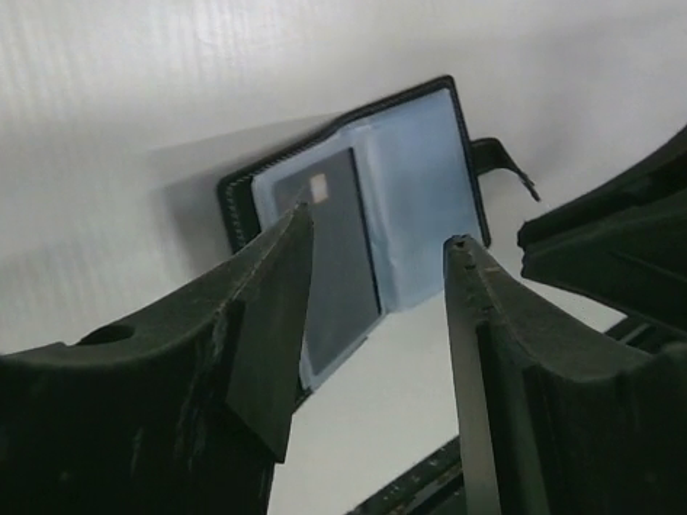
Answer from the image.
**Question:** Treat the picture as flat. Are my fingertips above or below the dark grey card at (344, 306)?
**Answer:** Above

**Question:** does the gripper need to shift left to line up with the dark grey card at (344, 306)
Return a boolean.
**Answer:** True

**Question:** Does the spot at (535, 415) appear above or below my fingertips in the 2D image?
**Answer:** Below

